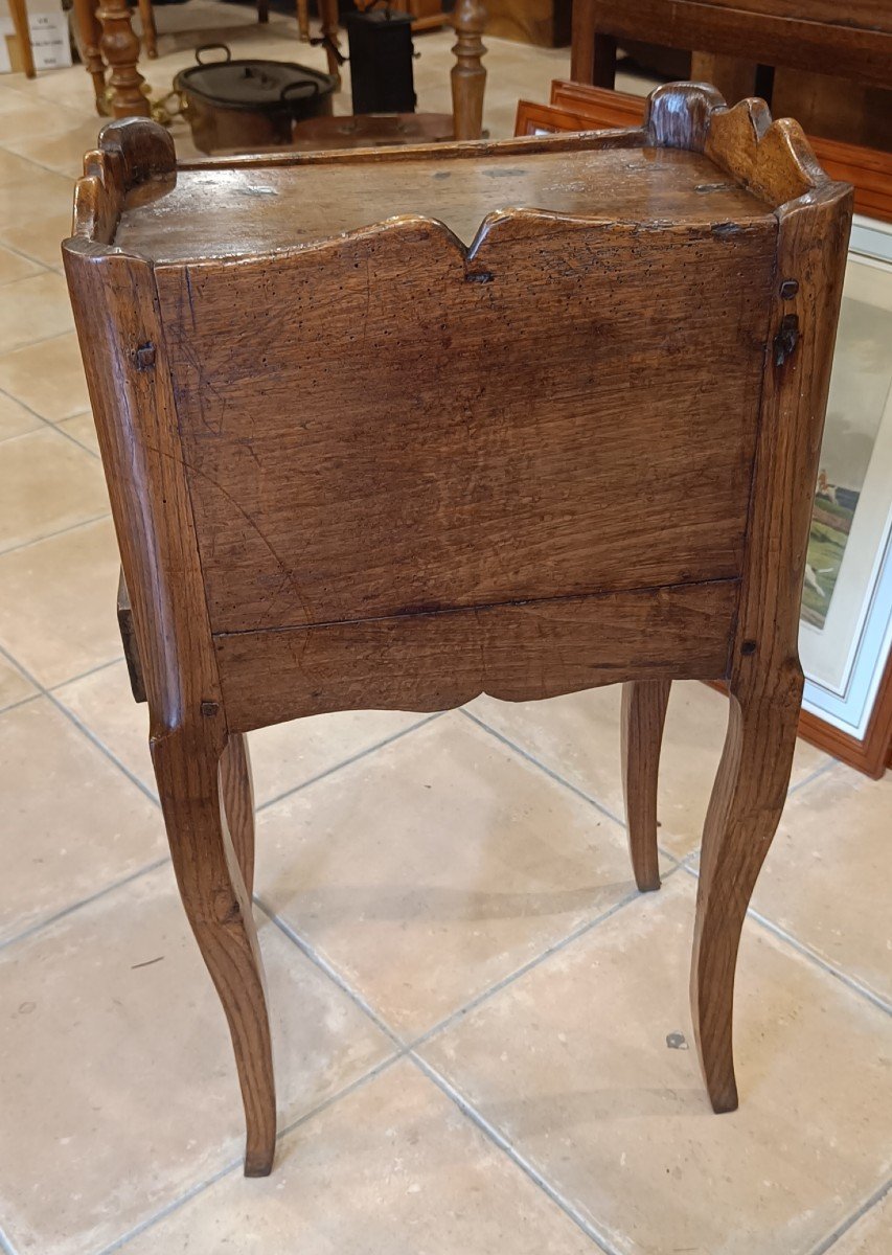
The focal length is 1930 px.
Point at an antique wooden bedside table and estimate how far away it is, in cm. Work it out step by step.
Location: (463, 460)
Edge pixels: (169, 837), (764, 107)
Apparent size = √((764 - 169)² + (837 - 107)²) = 942 px
True size ≈ 56.5 cm
Depth = focal length × true size / apparent size = 1930 × 56.5 / 942 = 115.8 cm
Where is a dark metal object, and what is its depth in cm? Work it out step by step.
Location: (249, 99)
Edge pixels: (182, 103), (332, 95)
Apparent size = √((332 - 182)² + (103 - 95)²) = 150 px
True size ≈ 27.5 cm
Depth = focal length × true size / apparent size = 1930 × 27.5 / 150 = 353.8 cm
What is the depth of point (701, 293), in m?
1.099
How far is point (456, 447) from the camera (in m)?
1.131
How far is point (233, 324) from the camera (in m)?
1.072
